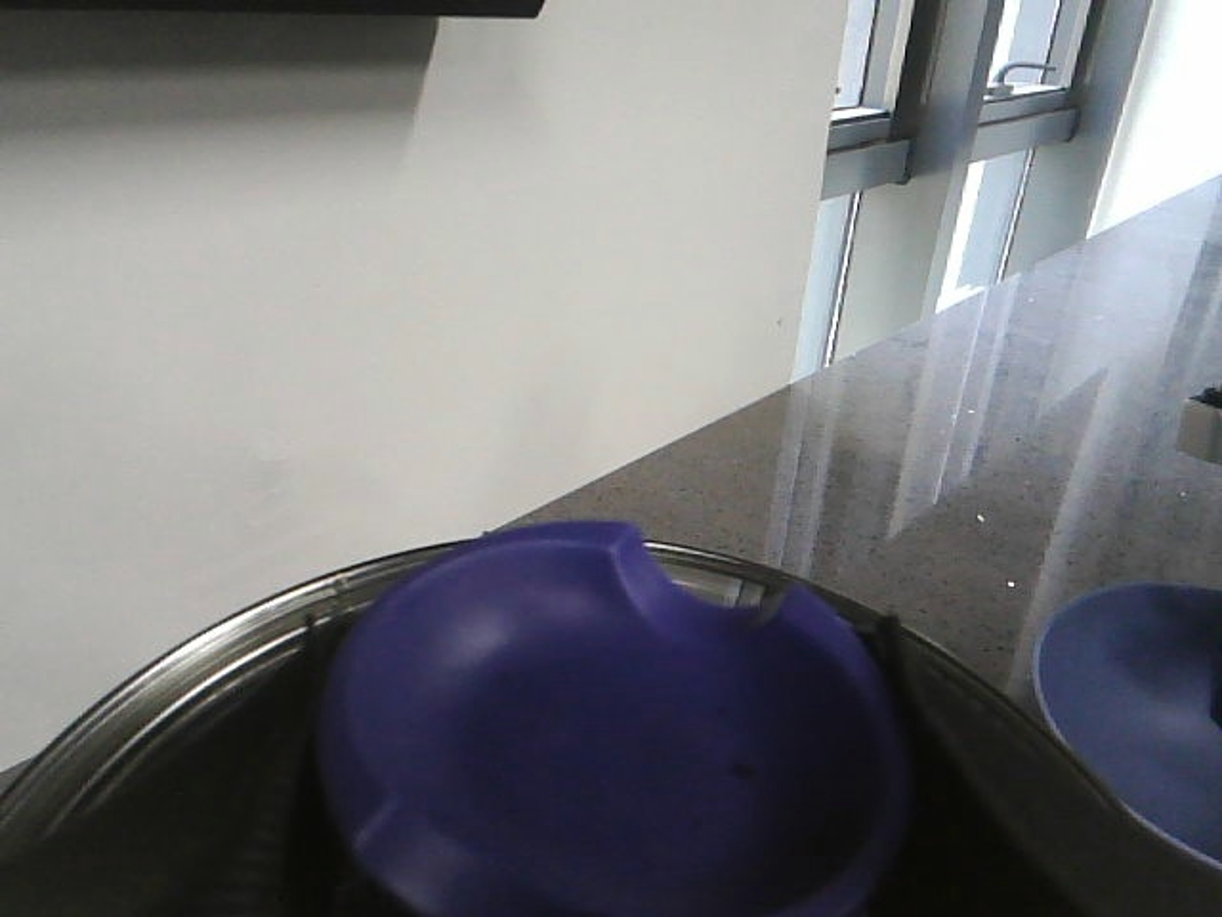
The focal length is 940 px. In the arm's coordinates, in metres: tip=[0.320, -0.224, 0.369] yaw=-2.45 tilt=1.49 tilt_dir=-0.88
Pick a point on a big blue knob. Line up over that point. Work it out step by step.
Big blue knob: at (611, 746)
Going straight down, the gripper lands at: (608, 688)
Error right in the picture ≈ 0.000 m
Error up in the picture ≈ -0.023 m
Picture right, in the arm's axes = (cos(yaw), sin(yaw)) = (cos(-2.45), sin(-2.45)) = (-0.770, -0.638)
Picture up, in the arm's axes = (-sin(yaw), cos(yaw)) = (0.638, -0.770)
Move = error right × picture right + error up × picture up = 0.000 × (-0.770, -0.638) + (-0.023) × (0.638, -0.770) = (-0.015, 0.018) m
Target = tip + move = (0.320, -0.224) + (-0.015, 0.018) = (0.305, -0.206) m
Distance to move = √((-0.015)² + 0.018²) = 0.023 m
Lined up before the move (within 0.02 m)? 0.023 ≥ 0.02, so no
